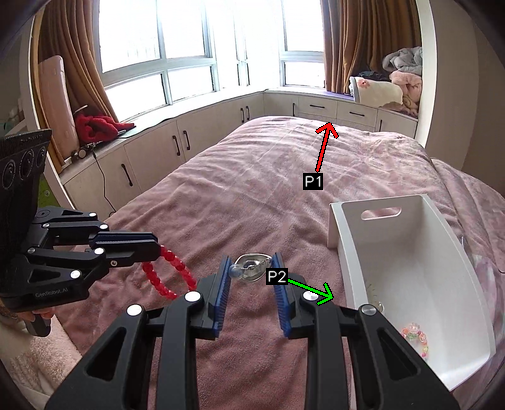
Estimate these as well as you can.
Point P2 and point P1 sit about 72.1 centimetres from each other.
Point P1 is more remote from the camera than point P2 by 48.1 centimetres.
